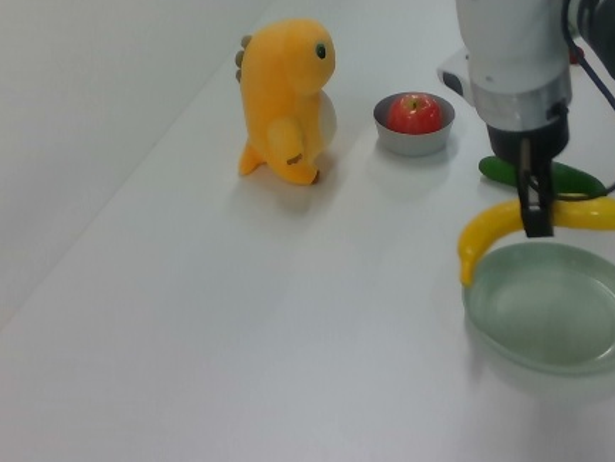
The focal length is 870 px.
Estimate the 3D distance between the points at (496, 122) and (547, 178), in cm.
10.5
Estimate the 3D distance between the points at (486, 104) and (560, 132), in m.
0.082
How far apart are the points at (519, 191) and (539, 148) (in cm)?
7.8
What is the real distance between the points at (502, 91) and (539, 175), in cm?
11.7
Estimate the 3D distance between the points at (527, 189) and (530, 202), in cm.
1.3
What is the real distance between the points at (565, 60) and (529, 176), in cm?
12.7
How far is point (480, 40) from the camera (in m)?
0.730
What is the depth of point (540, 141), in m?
0.804
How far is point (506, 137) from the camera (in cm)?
81.1
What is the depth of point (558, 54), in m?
0.750
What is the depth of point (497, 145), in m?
0.830
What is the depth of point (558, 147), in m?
0.820
